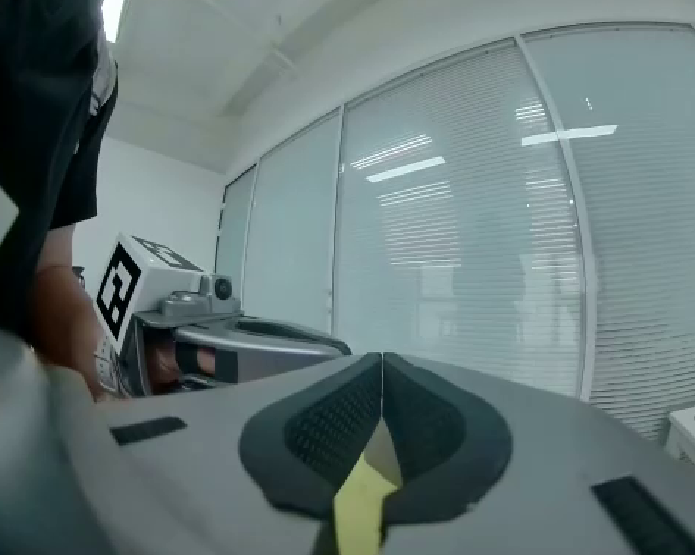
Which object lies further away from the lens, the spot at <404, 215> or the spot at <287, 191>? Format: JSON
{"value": "spot at <287, 191>"}
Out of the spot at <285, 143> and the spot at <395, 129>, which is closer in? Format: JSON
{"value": "spot at <395, 129>"}
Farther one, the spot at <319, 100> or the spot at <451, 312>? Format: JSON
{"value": "spot at <319, 100>"}
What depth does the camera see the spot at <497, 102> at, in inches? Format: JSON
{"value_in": 24.8}
